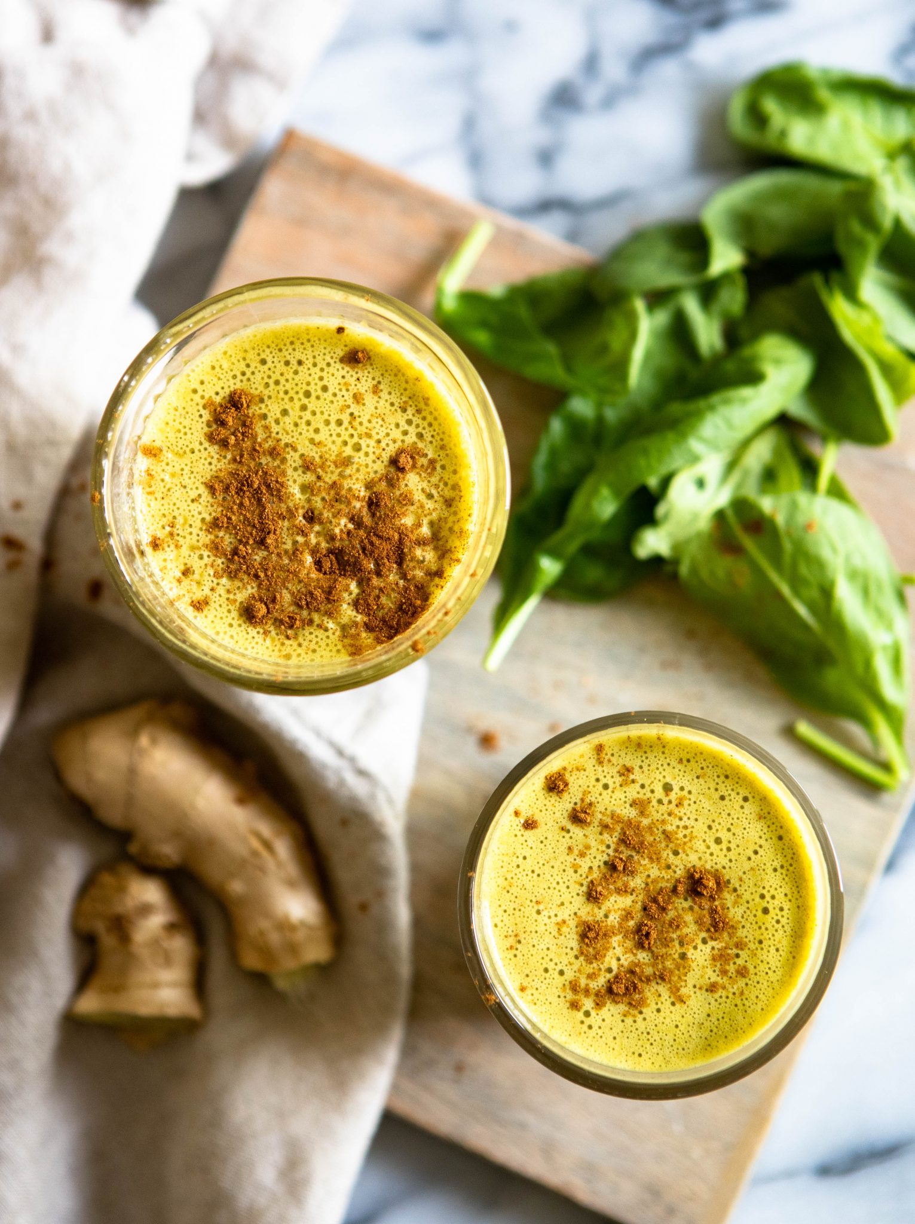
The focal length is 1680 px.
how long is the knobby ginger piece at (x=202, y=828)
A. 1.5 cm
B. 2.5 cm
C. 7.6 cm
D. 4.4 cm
C. 7.6 cm
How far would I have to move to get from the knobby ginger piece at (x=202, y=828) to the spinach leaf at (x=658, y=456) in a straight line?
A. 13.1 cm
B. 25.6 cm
A. 13.1 cm
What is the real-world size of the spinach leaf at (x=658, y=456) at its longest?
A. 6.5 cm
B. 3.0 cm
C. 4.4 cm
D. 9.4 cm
D. 9.4 cm
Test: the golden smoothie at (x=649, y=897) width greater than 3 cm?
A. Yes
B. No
A. Yes
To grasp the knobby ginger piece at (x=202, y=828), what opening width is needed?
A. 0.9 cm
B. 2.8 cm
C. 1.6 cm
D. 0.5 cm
B. 2.8 cm
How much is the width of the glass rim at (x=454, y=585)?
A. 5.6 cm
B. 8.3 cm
B. 8.3 cm
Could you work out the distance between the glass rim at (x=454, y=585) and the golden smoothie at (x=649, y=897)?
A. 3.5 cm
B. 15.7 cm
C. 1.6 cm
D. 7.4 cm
D. 7.4 cm
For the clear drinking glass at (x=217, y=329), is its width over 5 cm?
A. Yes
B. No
A. Yes
